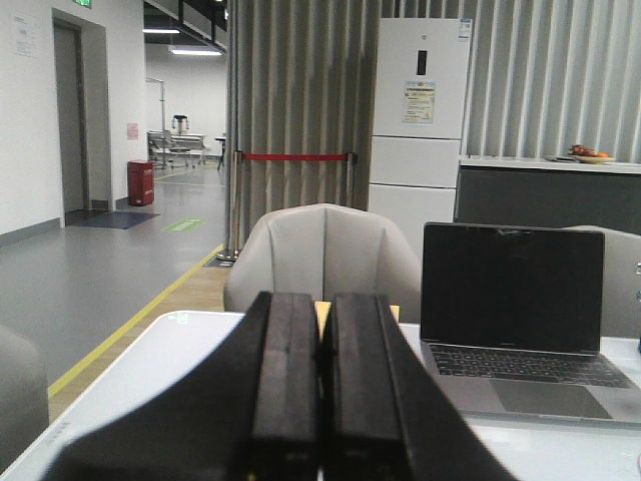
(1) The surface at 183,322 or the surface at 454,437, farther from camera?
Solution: The surface at 183,322
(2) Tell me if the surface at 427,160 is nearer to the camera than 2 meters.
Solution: No
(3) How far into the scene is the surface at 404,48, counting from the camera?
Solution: 3.2 meters
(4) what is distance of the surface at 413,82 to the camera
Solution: 3.2 meters
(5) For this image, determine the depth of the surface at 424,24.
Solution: 3.1 meters
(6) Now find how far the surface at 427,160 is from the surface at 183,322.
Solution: 2.6 meters
